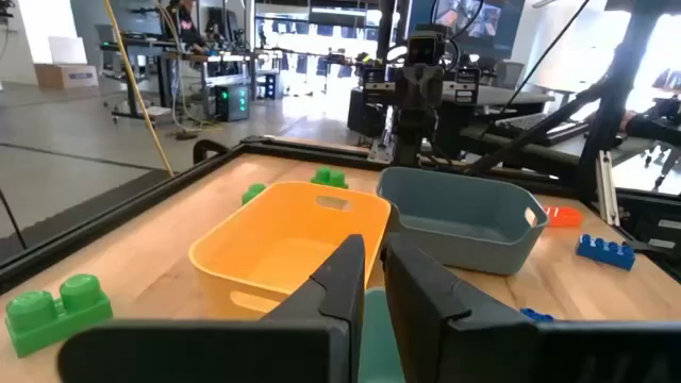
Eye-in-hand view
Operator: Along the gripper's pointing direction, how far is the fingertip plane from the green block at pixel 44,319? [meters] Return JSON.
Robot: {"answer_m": 0.122}
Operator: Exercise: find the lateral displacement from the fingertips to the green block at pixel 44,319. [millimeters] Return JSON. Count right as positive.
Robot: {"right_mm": -247}
